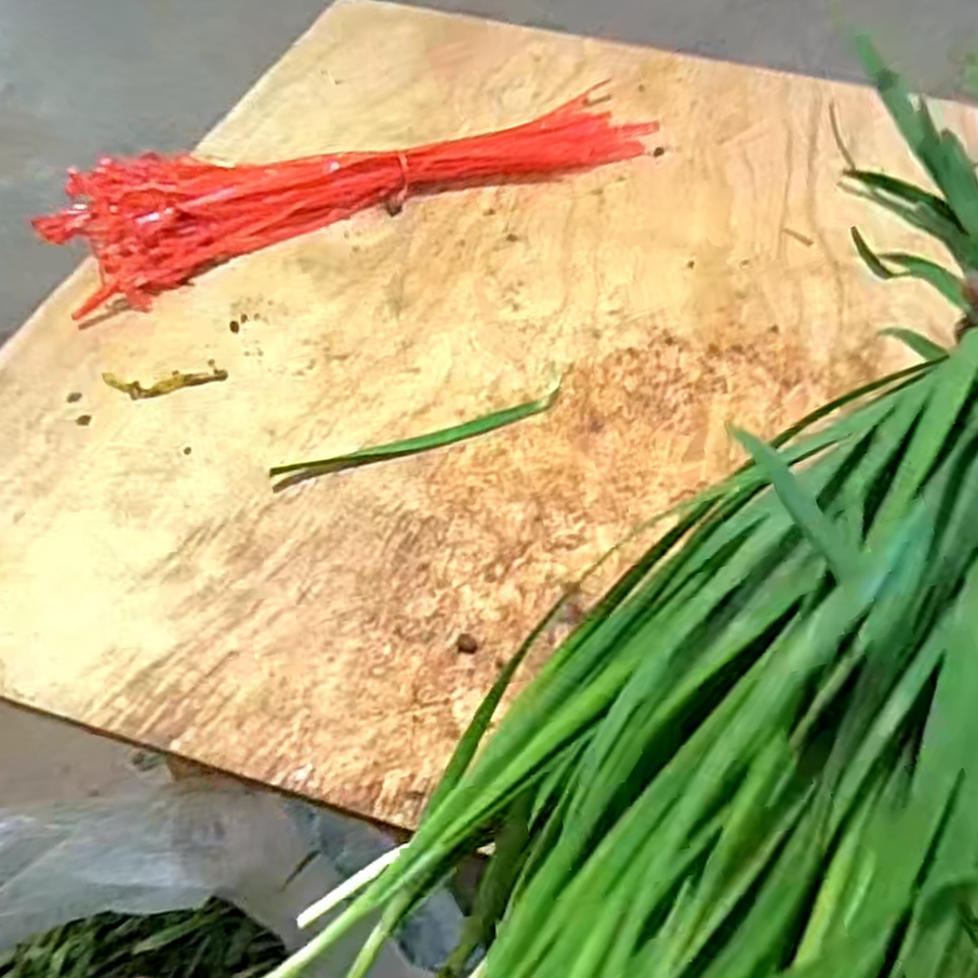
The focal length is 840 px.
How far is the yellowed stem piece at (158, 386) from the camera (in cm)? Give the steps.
Edges: (105, 383), (228, 376)
Actual span ≈ 6.1 cm
Apparent span = √((228 - 105)² + (383 - 376)²) = 123 px
Distance from the camera = focal length × actual span / apparent span = 840 × 6.1 / 123 = 41.7 cm
